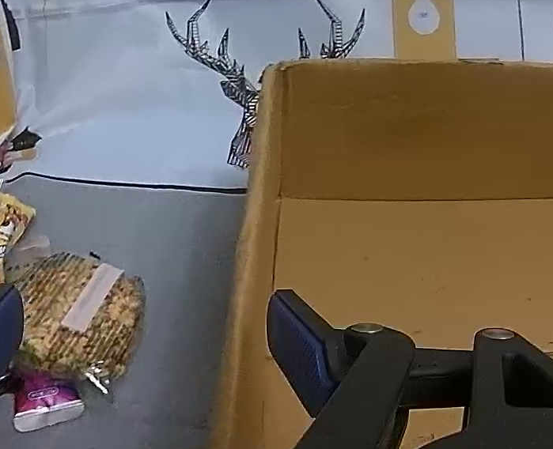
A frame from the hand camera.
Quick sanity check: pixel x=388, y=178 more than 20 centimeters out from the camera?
yes
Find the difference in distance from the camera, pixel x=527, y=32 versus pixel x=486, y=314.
18.3 centimeters more distance.
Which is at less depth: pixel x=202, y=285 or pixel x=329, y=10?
pixel x=202, y=285
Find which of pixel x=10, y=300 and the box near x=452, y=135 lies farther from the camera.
The box near x=452, y=135 lies farther out.
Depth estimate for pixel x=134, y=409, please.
It's 30.8 centimeters away.
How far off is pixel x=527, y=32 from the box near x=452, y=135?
I get 23.0 centimeters.
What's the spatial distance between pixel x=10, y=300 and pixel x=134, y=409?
Looks like 21.5 centimeters.
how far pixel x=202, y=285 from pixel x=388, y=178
Around 14.2 centimeters, point to point.
